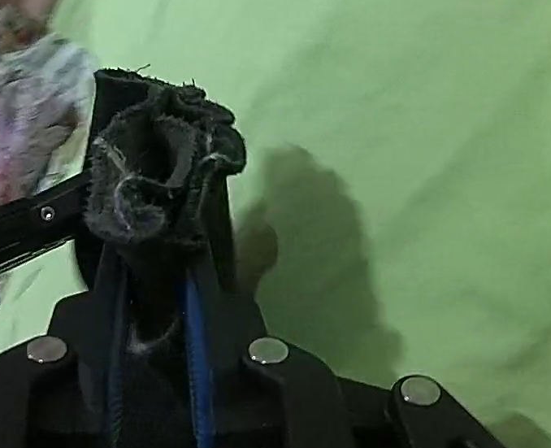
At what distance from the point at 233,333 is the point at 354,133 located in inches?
3.76

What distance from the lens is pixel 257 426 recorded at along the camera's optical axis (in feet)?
0.239

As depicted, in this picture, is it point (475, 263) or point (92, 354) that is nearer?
point (92, 354)

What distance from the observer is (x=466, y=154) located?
0.416ft

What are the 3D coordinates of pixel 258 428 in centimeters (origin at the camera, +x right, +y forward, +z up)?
(-0.1, 7.3, -3.2)

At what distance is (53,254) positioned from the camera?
18.96 inches

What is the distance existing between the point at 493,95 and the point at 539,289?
0.168 feet

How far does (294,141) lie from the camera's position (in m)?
0.194

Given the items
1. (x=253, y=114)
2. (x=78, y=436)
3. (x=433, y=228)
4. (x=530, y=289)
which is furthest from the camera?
(x=253, y=114)

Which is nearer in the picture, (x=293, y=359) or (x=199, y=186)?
(x=293, y=359)

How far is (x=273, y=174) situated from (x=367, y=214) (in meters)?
0.057

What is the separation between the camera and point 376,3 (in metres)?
0.165

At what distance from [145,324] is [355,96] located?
10.3 cm

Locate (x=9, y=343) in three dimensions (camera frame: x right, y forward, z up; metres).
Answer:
(-0.309, 0.534, -0.158)

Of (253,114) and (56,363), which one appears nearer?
(56,363)

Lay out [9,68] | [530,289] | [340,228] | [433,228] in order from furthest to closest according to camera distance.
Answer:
[9,68] → [340,228] → [433,228] → [530,289]

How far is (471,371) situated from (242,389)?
0.209ft

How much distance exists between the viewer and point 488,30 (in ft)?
0.409

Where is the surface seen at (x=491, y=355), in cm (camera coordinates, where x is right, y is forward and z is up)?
(5.3, 11.0, -3.3)

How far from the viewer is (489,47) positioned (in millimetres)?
124

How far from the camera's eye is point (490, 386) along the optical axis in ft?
0.353

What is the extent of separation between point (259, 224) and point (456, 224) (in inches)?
3.58

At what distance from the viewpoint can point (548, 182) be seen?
0.346 ft
